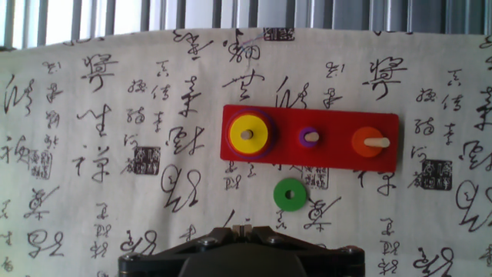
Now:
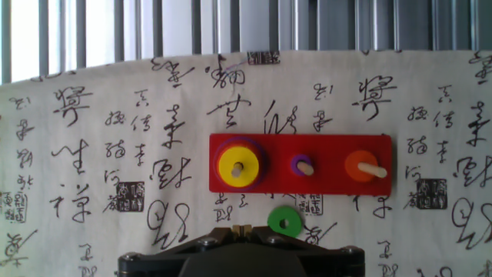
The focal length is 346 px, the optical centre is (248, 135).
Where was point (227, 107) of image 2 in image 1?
[242, 81]
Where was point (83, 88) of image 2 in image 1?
[109, 55]
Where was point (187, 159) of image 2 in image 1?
[201, 128]
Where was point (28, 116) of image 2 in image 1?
[57, 80]
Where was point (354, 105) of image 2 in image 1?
[364, 85]
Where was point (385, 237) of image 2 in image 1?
[388, 214]
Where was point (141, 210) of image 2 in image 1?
[155, 173]
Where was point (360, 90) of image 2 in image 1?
[371, 70]
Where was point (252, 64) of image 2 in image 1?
[268, 40]
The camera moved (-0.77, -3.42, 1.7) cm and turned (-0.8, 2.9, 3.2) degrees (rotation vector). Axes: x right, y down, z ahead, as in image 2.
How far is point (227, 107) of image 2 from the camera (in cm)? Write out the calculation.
Same point in image 1: (242, 81)
Lens distortion: small
With the camera's turn undone = (242, 81) rotated by (0.8, -2.9, -3.2) degrees = (221, 77)
Shift in y = 77 − 107 = -30 px
Pixels from centre = 77 − 135 = -58 px
Depth = (focal length × move down − pixels from centre × move ahead) / shift = (346 × (-3.42) − (-58) × 1.7) / (-30) = (-1183.32 − (-98.6)) / (-30) = -1084.72 / (-30) = 36.2 cm
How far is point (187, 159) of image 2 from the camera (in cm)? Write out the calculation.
Same point in image 1: (201, 128)
Lens distortion: small
With the camera's turn undone = (201, 128) rotated by (0.8, -2.9, -3.2) degrees = (183, 126)
Shift in y = 126 − 159 = -33 px
Pixels from centre = 126 − 135 = -9 px
Depth = (focal length × move down − pixels from centre × move ahead) / shift = (346 × (-3.42) − (-9) × 1.7) / (-33) = (-1183.32 − (-15.3)) / (-33) = -1168.02 / (-33) = 35.4 cm
